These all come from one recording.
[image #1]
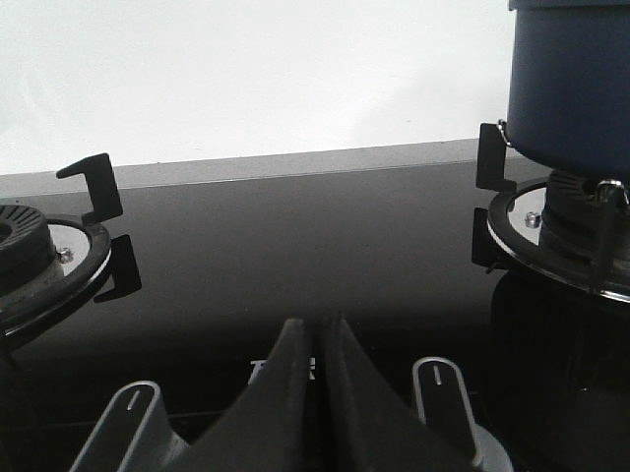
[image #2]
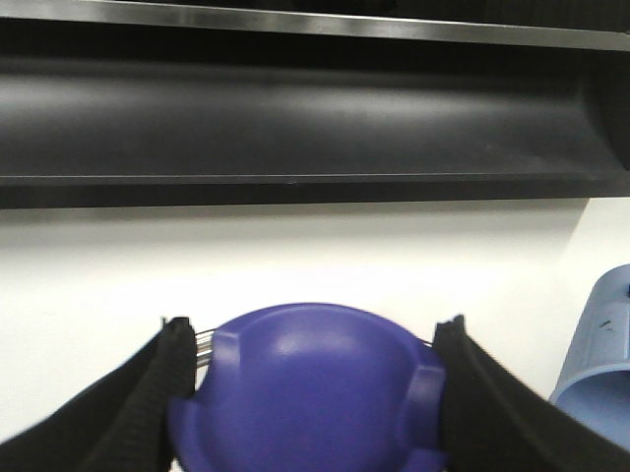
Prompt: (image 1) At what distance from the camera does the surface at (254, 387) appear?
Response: About 8.3 centimeters.

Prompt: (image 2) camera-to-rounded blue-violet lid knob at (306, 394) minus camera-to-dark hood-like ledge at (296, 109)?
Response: About -26.4 centimeters.

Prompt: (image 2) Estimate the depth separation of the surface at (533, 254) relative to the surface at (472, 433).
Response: About 39.9 centimeters.

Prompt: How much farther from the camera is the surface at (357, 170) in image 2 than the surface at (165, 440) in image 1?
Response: 21.9 centimeters.

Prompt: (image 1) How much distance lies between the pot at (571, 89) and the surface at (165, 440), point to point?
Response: About 23.0 centimeters.

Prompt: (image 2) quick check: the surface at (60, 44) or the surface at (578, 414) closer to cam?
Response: The surface at (578, 414).

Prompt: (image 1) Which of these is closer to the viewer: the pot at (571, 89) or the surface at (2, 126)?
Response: The pot at (571, 89).

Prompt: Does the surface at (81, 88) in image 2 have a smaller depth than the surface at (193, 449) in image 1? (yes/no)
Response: No.

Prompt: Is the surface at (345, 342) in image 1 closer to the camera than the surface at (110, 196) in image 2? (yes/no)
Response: Yes.

